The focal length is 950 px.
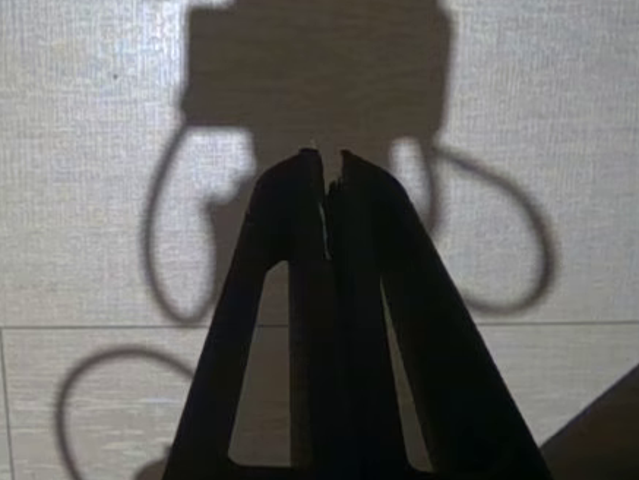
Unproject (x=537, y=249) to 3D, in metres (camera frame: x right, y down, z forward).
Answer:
(0.114, 0.005, 0.514)

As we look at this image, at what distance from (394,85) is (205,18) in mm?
101

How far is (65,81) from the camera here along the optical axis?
18.73 inches

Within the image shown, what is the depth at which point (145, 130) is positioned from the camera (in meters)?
0.48

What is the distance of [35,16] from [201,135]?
102 mm

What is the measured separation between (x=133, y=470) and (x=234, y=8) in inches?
10.31

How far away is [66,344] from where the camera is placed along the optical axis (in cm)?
51.2

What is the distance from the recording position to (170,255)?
502 millimetres

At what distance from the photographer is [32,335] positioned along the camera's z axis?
0.51 m

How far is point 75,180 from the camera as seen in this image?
1.604ft

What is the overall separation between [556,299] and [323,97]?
0.545 ft

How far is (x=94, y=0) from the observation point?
467 millimetres

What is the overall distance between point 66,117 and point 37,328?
117mm

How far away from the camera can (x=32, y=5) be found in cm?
46.5

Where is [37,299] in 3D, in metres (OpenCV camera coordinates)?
(-0.154, 0.032, 0.504)

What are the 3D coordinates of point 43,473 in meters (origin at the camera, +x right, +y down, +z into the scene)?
(-0.159, 0.134, 0.533)

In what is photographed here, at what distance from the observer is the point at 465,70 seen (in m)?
0.49

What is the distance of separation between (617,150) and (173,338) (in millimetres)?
254
